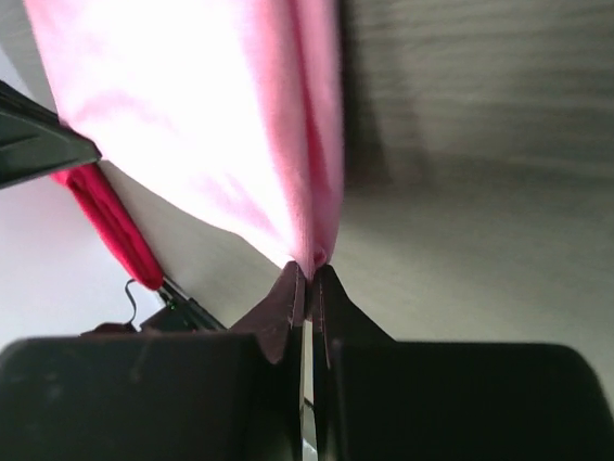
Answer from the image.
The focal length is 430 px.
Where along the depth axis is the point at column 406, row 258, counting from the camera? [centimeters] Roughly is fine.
Approximately 15 cm
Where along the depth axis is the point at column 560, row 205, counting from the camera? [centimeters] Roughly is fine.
Approximately 9 cm
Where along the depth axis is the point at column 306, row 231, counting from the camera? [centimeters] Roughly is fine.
Approximately 14 cm
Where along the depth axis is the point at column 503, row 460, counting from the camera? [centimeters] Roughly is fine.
Approximately 3 cm
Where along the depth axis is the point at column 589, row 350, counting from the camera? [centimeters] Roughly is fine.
Approximately 11 cm
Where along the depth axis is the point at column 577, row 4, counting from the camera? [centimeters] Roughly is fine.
Approximately 7 cm
